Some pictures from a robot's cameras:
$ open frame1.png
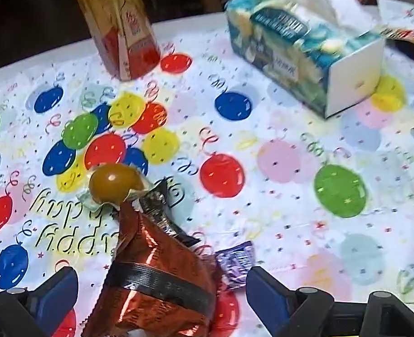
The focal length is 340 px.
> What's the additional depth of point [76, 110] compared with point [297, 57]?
About 8.3 centimeters
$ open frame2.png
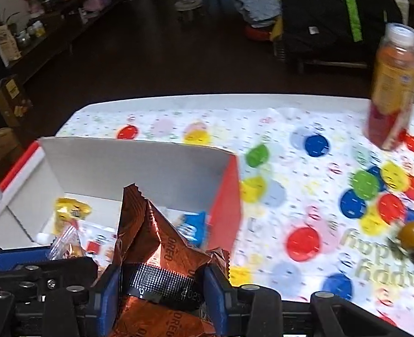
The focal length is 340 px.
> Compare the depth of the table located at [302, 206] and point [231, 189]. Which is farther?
The table located at [302, 206]
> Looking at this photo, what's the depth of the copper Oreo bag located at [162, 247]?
About 12.6 centimeters
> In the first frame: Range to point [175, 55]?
About 41.1 centimeters
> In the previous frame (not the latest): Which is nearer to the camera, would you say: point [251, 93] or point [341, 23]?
Point [341, 23]
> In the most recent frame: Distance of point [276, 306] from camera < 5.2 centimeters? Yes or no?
No
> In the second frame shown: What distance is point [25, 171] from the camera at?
About 39.9 centimeters
